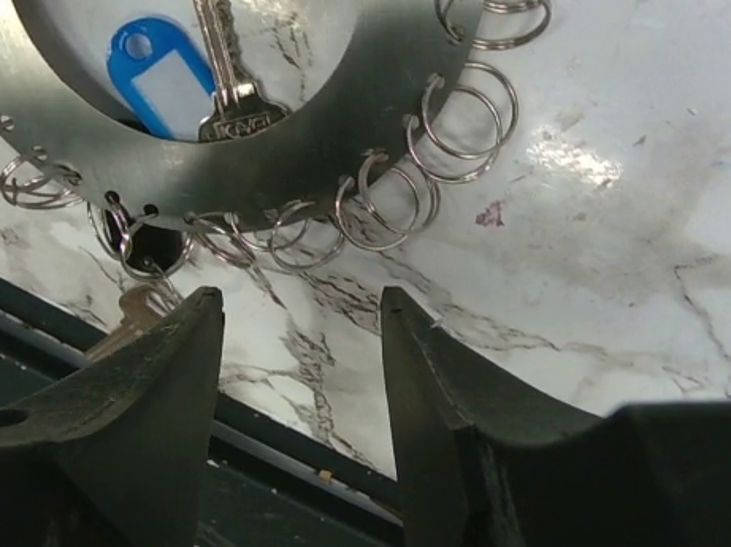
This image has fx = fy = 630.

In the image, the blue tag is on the left.
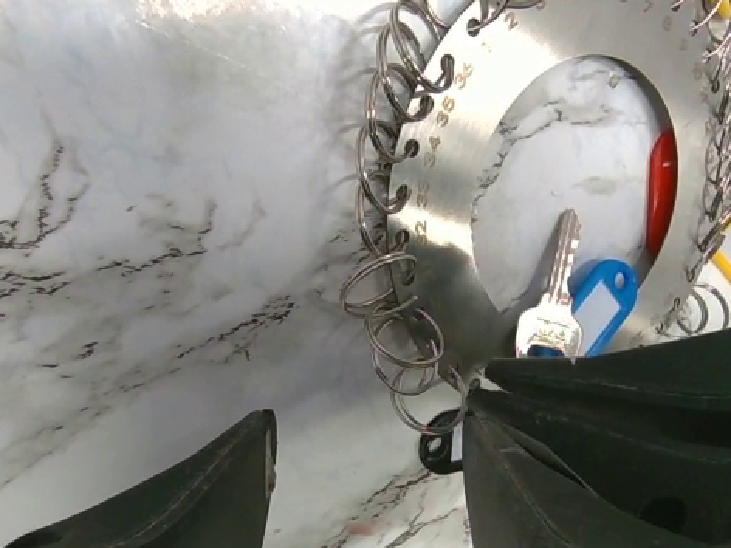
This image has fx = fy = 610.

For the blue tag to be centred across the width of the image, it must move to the left.
